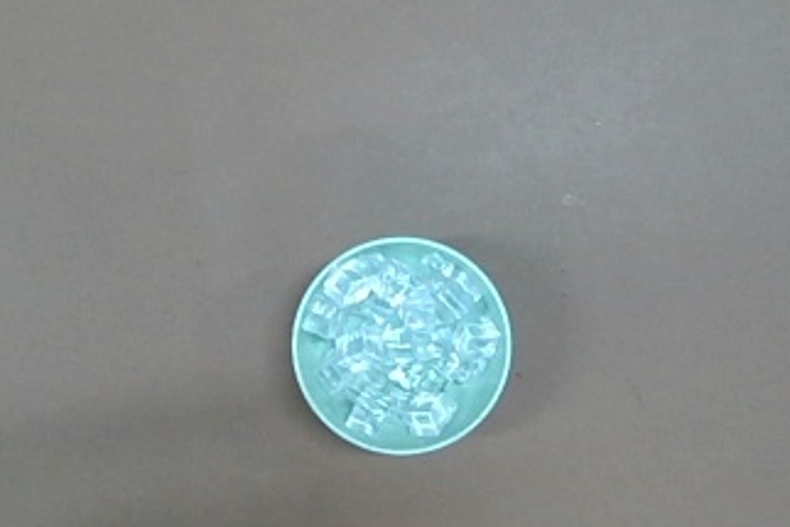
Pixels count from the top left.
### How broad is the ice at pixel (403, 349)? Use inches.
4.4 inches

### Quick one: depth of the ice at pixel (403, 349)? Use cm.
60.0 centimetres

